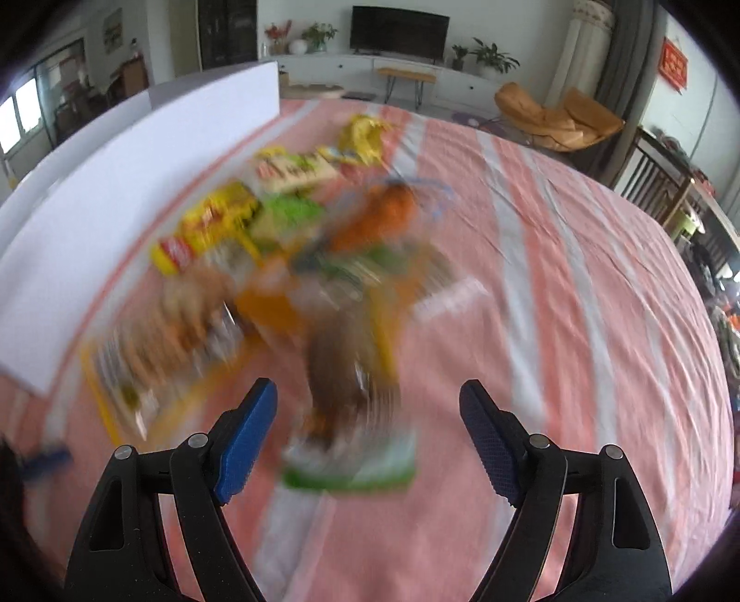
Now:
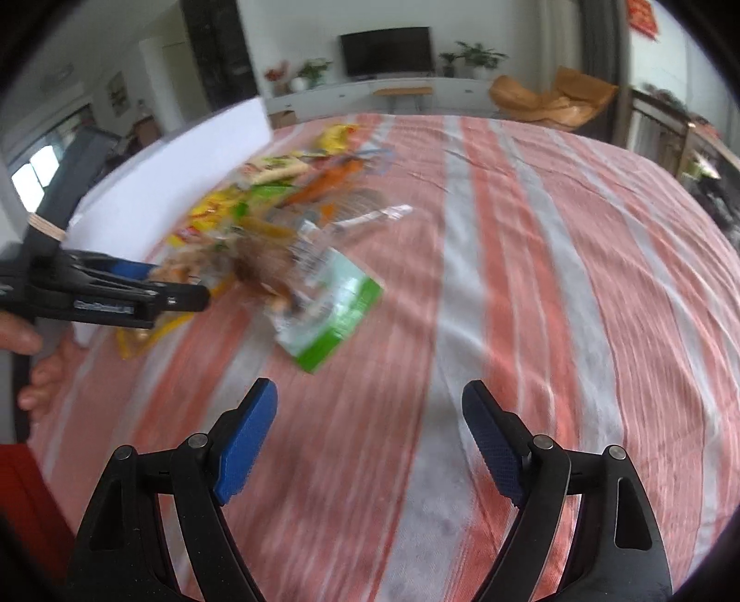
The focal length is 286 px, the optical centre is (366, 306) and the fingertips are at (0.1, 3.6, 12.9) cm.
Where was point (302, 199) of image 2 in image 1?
[353, 244]
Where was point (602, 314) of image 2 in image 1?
[619, 426]
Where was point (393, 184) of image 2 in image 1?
[448, 233]
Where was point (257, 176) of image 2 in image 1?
[279, 183]
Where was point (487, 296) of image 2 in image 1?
[545, 411]
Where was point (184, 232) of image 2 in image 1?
[173, 246]
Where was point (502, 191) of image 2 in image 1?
[553, 267]
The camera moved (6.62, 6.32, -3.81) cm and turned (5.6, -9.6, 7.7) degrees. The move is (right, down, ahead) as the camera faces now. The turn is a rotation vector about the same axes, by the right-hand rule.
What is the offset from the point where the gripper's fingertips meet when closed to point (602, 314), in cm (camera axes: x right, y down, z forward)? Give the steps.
Same point in image 1: (619, 426)
Lens distortion: too large to triangulate
Estimated depth ~ 12.4 cm
Right of the camera ~ 13.7 cm
Down from the camera ~ 0.5 cm
From the fingertips = (right, down, depth) - fingertips = (13.7, 0.5, 12.4) - (0.1, 3.6, 12.9) = (13.6, -3.1, -0.5) cm
Would closing now pinch that exact spot? no
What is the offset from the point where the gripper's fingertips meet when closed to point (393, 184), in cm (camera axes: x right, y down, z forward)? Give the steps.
Same point in image 1: (448, 233)
Lens distortion: small
With the camera's turn undone = (448, 233) rotated by (-5.6, 9.6, -7.7) degrees = (491, 245)
Parallax in x = 491 - 393 = 98 px
Pixels from centre = 491 - 366 = 125 px
Depth = (focal length * move right - pixels from centre * move ahead) / parallax = (286 * 6.62 - 125 * (-3.81)) / 98 = (1893.32 - (-476.25)) / 98 = 2369.57 / 98 = 24.2 cm
Right of the camera ~ 2.4 cm
Down from the camera ~ -11.1 cm
From the fingertips = (right, down, depth) - fingertips = (2.4, -11.1, 24.2) - (0.1, 3.6, 12.9) = (2.3, -14.7, 11.3) cm
Would closing now pinch that exact spot? no
